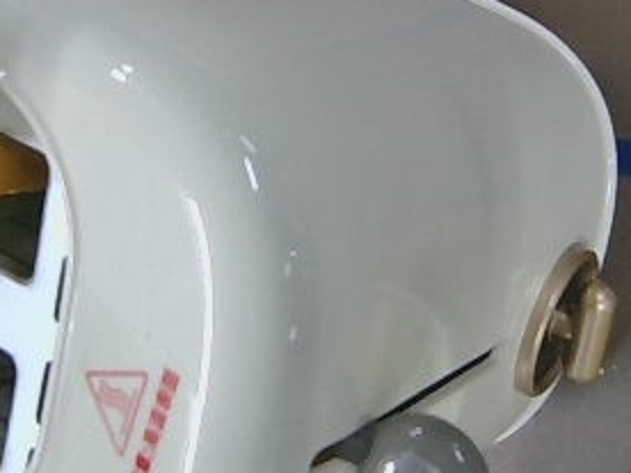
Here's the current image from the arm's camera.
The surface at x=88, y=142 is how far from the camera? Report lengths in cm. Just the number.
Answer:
17.7
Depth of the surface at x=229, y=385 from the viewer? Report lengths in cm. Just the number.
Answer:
17.1
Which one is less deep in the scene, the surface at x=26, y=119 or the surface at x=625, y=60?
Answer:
surface at x=26, y=119
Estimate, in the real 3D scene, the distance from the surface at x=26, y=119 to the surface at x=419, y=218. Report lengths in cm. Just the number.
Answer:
7.5
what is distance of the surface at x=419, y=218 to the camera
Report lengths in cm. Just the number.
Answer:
19.7
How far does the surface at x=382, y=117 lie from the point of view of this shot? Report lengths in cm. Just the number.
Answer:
19.6
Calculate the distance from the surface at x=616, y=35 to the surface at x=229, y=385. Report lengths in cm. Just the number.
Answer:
17.0
